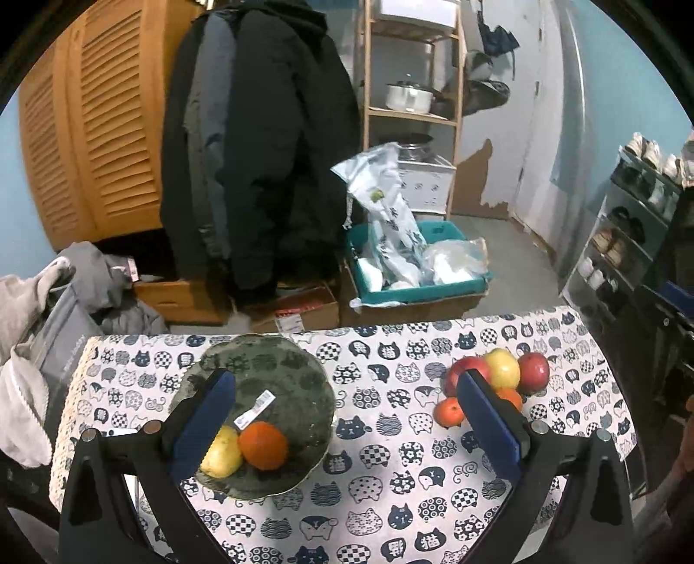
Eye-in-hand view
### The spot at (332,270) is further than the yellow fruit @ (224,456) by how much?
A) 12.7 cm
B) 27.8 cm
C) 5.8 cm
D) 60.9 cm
D

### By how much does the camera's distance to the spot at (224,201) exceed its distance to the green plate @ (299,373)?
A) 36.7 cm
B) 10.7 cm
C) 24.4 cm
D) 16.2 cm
B

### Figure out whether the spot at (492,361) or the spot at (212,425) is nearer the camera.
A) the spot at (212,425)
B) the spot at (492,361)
A

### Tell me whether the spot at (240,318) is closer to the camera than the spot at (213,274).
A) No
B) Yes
A

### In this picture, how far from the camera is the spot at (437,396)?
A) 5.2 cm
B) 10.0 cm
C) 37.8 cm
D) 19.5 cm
C

